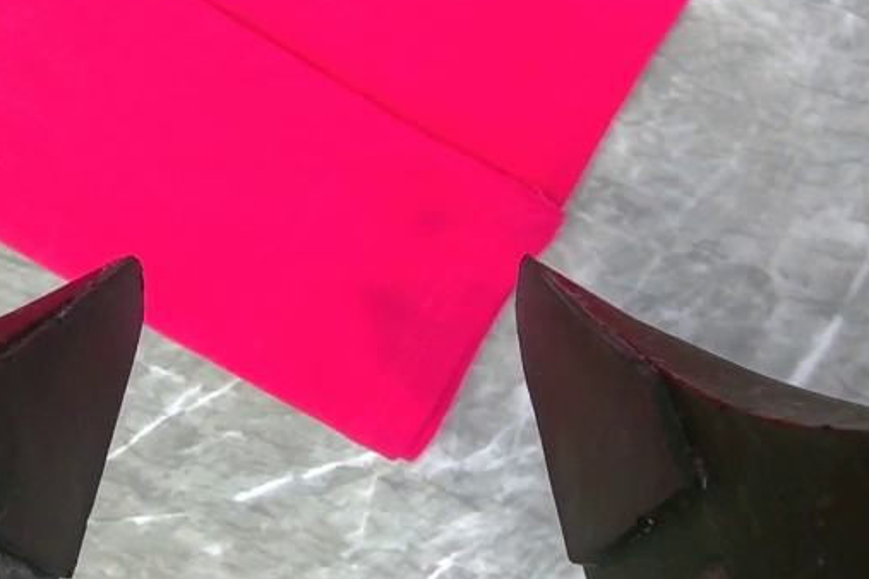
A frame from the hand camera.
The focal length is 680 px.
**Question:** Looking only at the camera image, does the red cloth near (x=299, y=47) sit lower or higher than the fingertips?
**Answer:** higher

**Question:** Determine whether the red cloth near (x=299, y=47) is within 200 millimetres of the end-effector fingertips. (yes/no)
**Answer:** yes

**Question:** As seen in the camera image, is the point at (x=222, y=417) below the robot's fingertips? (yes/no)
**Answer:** yes

